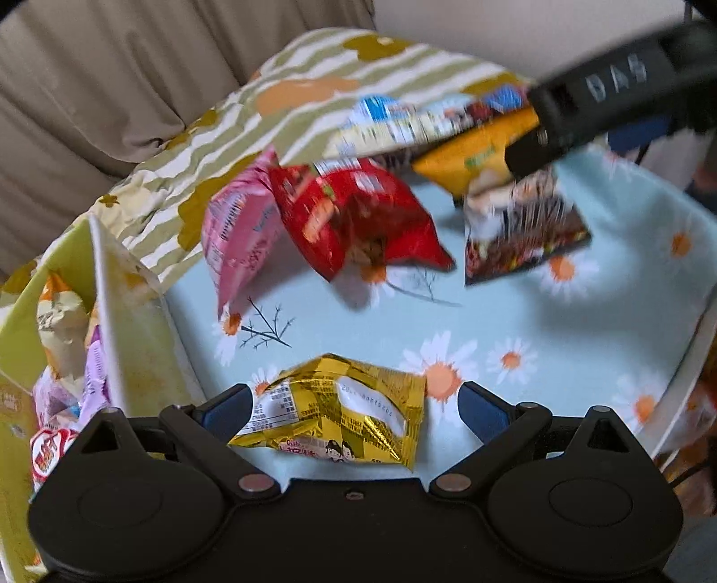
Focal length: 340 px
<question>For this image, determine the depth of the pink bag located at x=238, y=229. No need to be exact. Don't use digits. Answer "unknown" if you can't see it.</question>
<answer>twenty-two centimetres</answer>
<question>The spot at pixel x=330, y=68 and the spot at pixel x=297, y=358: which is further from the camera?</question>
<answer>the spot at pixel x=330, y=68</answer>
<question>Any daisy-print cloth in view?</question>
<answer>yes</answer>
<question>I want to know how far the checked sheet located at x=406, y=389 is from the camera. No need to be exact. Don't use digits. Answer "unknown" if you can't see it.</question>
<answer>unknown</answer>
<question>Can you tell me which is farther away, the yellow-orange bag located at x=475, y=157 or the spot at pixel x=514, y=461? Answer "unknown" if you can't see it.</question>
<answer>the yellow-orange bag located at x=475, y=157</answer>
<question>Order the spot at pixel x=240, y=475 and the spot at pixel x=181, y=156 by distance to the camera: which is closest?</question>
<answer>the spot at pixel x=240, y=475</answer>
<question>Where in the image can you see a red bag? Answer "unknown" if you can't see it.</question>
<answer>x=359, y=215</answer>
